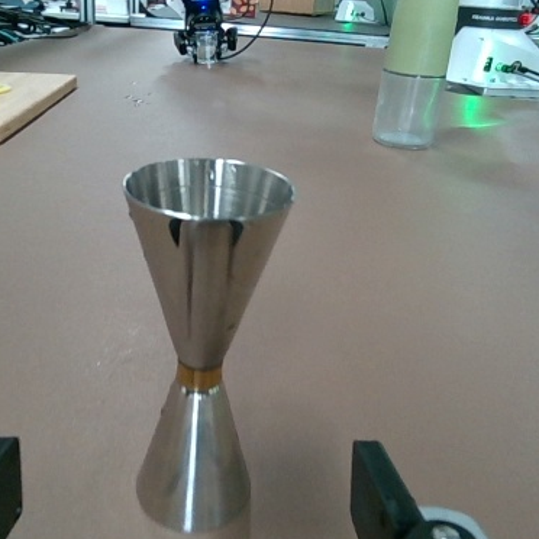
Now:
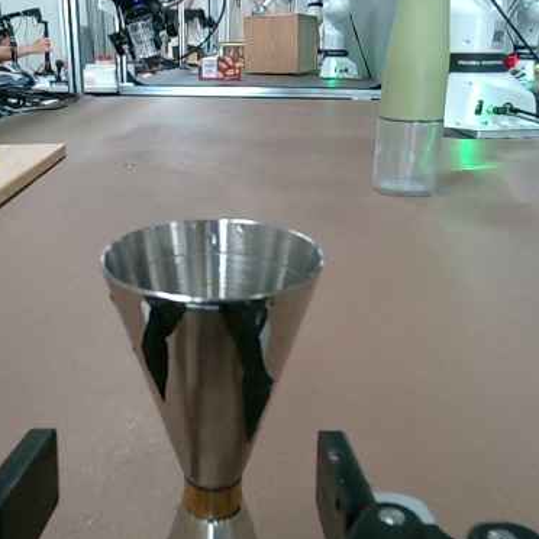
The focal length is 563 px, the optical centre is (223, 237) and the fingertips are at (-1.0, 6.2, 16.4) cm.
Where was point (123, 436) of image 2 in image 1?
[127, 340]
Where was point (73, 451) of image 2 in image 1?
[84, 348]
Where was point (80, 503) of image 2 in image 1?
[90, 388]
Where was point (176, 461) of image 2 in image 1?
[171, 351]
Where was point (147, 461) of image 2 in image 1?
[145, 360]
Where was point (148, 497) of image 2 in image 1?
[146, 387]
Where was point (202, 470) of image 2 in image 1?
[192, 353]
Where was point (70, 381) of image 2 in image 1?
[81, 294]
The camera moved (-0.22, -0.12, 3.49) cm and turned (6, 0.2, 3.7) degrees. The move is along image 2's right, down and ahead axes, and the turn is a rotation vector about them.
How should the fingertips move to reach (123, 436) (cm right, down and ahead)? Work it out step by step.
Same point in image 1: (127, 340)
Lens distortion: small
Without the rotation = (127, 340) rotated by (-6, -0.2, -3.7) degrees = (131, 409)
Disparity in y = 409 − 436 = -27 px
Pixels from centre = 409 − 237 = 172 px
Depth = (focal length × move down − pixels from centre × move ahead) / disparity = (563 × (-0.12) − 172 × 3.49) / (-27) = (-67.56 − 600.28) / (-27) = -667.84 / (-27) = 24.7 cm
Right of the camera = (x − centre x) × depth / focal length = (123 − 223) × 24.7 / 563 = -4.4 cm
Down from the camera = (y − centre y) × depth / focal length = (436 − 237) × 24.7 / 563 = 8.7 cm
From the fingertips = (right, down, depth) − fingertips = (-4.4, 8.7, 24.7) − (-1.0, 6.2, 16.4) = (-3.4, 2.5, 8.3) cm
Between the fingers? no
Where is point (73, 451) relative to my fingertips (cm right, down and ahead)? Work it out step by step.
Same point in image 1: (84, 348)
Lens distortion: small
Without the rotation = (84, 348) rotated by (-6, -0.2, -3.7) degrees = (88, 420)
Disparity in y = 420 − 451 = -31 px
Pixels from centre = 420 − 237 = 183 px
Depth = (focal length × move down − pixels from centre × move ahead) / disparity = (563 × (-0.12) − 183 × 3.49) / (-31) = (-67.56 − 638.67) / (-31) = -706.23 / (-31) = 22.8 cm
Right of the camera = (x − centre x) × depth / focal length = (73 − 223) × 22.8 / 563 = -6.1 cm
Down from the camera = (y − centre y) × depth / focal length = (451 − 237) × 22.8 / 563 = 8.7 cm
From the fingertips = (right, down, depth) − fingertips = (-6.1, 8.7, 22.8) − (-1.0, 6.2, 16.4) = (-5.1, 2.5, 6.4) cm
Between the fingers? no
